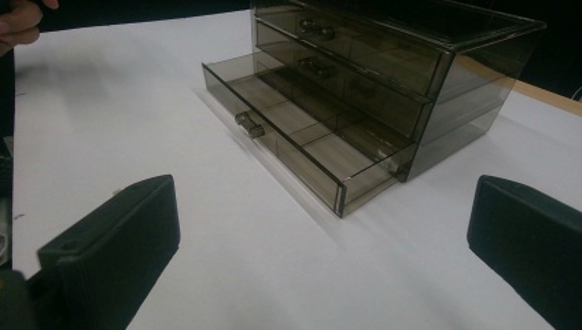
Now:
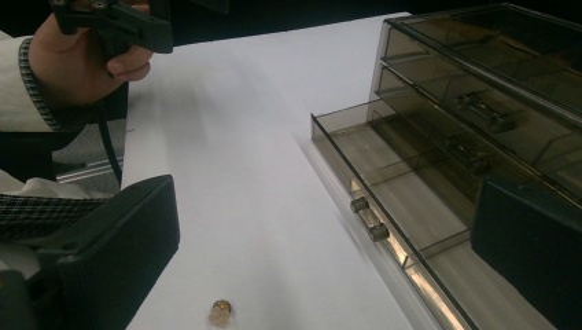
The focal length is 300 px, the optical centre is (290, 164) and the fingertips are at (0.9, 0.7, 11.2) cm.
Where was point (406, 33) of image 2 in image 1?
out of view
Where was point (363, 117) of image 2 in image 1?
[250, 69]
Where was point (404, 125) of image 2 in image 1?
[286, 71]
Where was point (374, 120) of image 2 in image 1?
[260, 71]
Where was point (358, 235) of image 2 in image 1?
[243, 142]
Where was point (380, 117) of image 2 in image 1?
[267, 69]
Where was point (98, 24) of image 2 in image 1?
out of view
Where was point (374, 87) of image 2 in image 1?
[254, 41]
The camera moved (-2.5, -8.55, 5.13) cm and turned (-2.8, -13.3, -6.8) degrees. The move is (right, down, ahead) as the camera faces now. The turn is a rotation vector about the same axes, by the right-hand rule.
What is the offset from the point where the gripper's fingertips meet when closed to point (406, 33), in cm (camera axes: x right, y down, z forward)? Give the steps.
Same point in image 1: out of view, so can't triangulate
Estimated depth ≈ 22.6 cm
Right of the camera ≈ 8.9 cm
Down from the camera ≈ -10.0 cm
From the fingertips = (right, down, depth) − fingertips = (8.9, -10.0, 22.6) − (0.9, 0.7, 11.2) = (8.0, -10.7, 11.4) cm
Is that point where the fingertips would close? no
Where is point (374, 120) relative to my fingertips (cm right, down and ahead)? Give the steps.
Same point in image 1: (260, 71)
Lens distortion: small
Without the rotation = (260, 71) rotated by (2.8, 13.3, 6.8) degrees = (342, 55)
Disparity in y = 55 − 120 = -65 px
Pixels from centre = 55 − 164 = -109 px
Depth = (focal length × move down − pixels from centre × move ahead) ÷ disparity = (300 × (-8.55) − (-109) × 5.13) ÷ (-65) = (-2565 − (-559.17)) ÷ (-65) = -2005.83 ÷ (-65) = 30.9 cm
Right of the camera = (x − centre x) × depth ÷ focal length = (374 − 290) × 30.9 ÷ 300 = 8.7 cm
Down from the camera = (y − centre y) × depth ÷ focal length = (120 − 164) × 30.9 ÷ 300 = -4.5 cm
From the fingertips = (right, down, depth) − fingertips = (8.7, -4.5, 30.9) − (0.9, 0.7, 11.2) = (7.8, -5.2, 19.7) cm
Is that point where the fingertips would close? no
